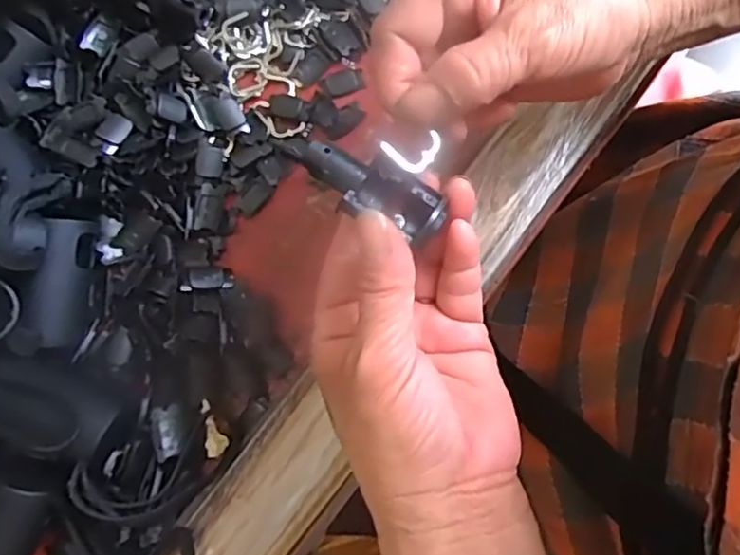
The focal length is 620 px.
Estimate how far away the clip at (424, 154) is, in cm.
20.6
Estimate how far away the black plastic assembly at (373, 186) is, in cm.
21.9
